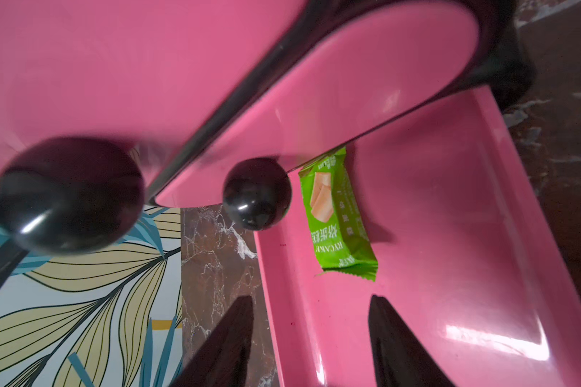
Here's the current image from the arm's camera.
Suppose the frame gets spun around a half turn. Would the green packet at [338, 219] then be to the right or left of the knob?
left
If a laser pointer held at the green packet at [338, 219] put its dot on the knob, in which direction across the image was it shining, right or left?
left
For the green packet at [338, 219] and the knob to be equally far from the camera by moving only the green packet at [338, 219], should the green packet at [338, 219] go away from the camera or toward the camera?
toward the camera
